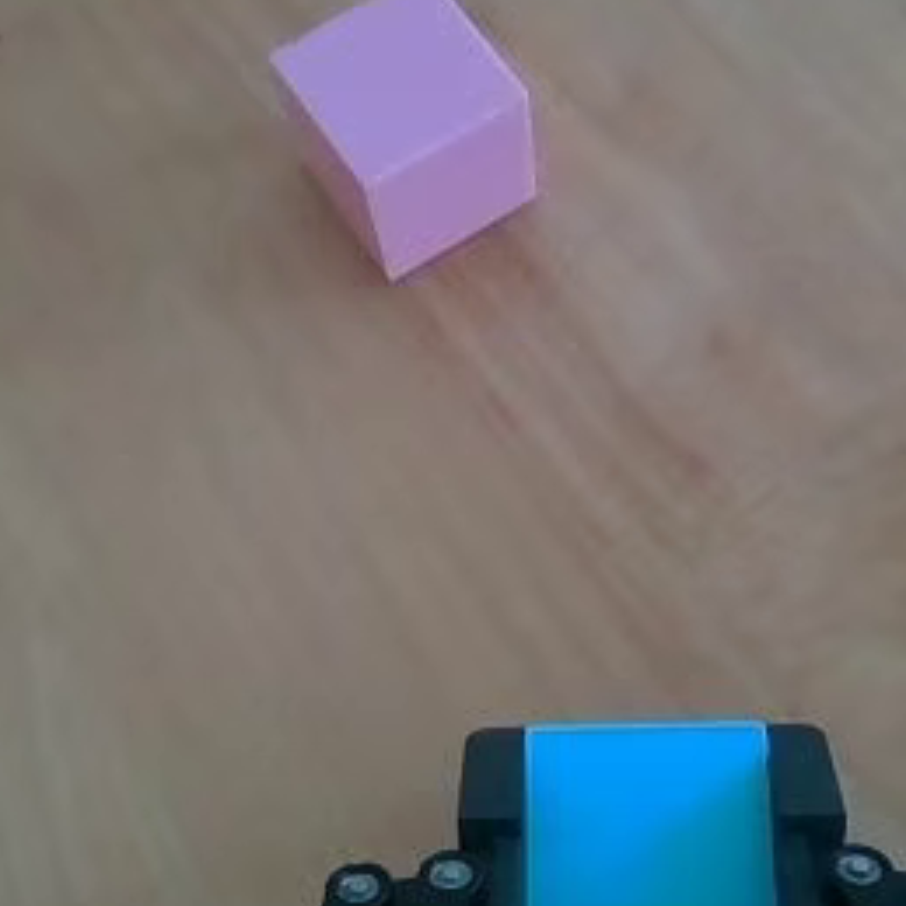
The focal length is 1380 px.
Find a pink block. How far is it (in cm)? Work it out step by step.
Location: (411, 103)
Edges: (349, 12), (478, 228)
Apparent size = sqrt((478 - 349)^2 + (228 - 12)^2) = 252 px
True size: about 4.0 cm
Depth = focal length * true size / apparent size = 1380 * 4.0 / 252 = 21.9 cm
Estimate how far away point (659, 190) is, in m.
0.239
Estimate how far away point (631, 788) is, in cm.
16.4
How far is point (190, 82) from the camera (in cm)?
25.2
